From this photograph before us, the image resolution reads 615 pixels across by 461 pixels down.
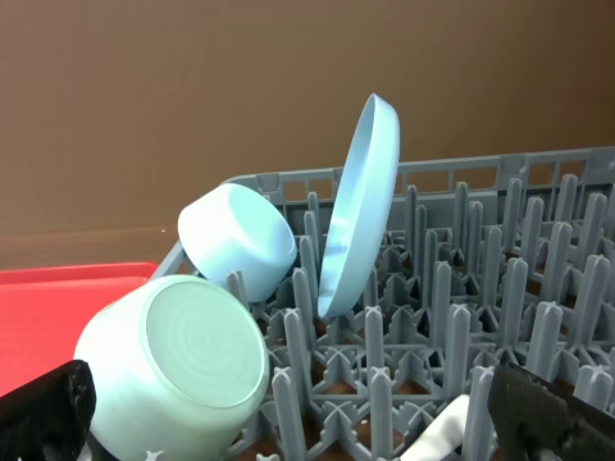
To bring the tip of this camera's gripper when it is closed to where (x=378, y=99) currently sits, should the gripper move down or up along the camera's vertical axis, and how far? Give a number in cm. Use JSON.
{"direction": "up", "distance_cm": 13.0}

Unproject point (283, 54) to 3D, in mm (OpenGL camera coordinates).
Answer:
(-32, 233, -547)

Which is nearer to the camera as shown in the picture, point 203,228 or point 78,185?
point 203,228

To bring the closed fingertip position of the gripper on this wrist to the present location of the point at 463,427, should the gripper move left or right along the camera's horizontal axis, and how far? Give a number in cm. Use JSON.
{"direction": "right", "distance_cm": 9.9}

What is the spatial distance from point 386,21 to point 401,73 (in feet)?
0.222

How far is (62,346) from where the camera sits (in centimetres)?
40.0

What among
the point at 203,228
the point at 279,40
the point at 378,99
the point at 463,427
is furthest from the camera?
the point at 279,40

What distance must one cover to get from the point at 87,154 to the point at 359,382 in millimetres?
530

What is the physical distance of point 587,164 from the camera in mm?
478

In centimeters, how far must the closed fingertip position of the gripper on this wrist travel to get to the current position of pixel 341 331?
28.3

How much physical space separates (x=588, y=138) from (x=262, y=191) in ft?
1.494

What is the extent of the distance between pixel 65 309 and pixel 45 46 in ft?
1.195

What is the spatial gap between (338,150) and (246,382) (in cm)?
41.6

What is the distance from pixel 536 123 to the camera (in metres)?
0.575

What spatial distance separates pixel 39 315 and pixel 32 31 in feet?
1.261

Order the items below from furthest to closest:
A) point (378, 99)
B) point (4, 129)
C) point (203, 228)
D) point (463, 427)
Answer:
point (4, 129) → point (203, 228) → point (378, 99) → point (463, 427)

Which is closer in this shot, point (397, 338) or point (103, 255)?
point (397, 338)

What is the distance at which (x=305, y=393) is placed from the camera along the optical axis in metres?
0.302

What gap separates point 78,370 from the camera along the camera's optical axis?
0.285 ft

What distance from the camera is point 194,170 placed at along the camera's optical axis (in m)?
0.619

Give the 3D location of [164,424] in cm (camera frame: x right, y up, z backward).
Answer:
(-7.3, -9.9, -20.7)

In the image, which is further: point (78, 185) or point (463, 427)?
point (78, 185)

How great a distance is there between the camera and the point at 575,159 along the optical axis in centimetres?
47.7

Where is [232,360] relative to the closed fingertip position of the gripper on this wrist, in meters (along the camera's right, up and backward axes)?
(-0.041, -0.043, -0.153)

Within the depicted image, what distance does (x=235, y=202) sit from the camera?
372 millimetres

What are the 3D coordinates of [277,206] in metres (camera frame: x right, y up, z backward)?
(-0.038, 0.030, -0.523)

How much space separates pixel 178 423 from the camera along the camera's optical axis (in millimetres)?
208
